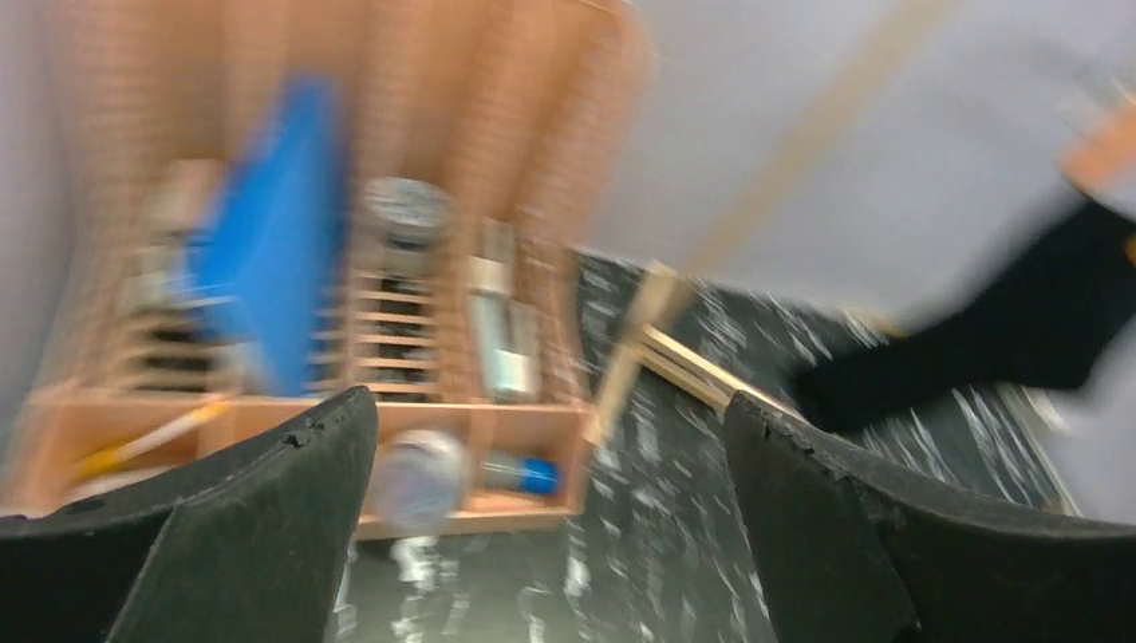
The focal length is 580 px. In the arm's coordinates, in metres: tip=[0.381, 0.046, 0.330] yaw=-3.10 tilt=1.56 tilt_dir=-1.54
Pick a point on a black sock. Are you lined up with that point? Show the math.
Black sock: pixel (1028, 335)
Where the gripper would land if lowered vertically: (371, 633)
Offset right in the image ≈ 0.309 m
Offset up in the image ≈ 0.125 m
Image right, in the arm's axes = (cos(yaw), sin(yaw)) = (cos(-3.10), sin(-3.10)) = (-0.999, -0.042)
Image up, in the arm's axes = (-sin(yaw), cos(yaw)) = (0.042, -0.999)
Move = offset right · image right + offset up · image up = 0.309 · (-0.999, -0.042) + 0.125 · (0.042, -0.999) = (-0.303, -0.138) m
Target = tip + move = (0.381, 0.046) + (-0.303, -0.138) = (0.078, -0.092) m
Distance to move = √((-0.303)² + (-0.138)²) = 0.333 m
Lined up (within 0.02 m)? 0.333 ≥ 0.02, so no
